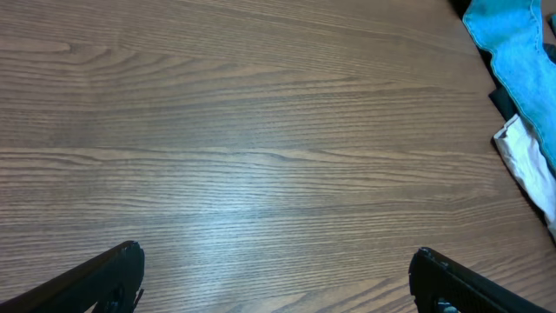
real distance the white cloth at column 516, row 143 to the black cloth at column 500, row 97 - 3.6in
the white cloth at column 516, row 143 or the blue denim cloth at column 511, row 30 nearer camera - the white cloth
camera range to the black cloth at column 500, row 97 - 20.7in
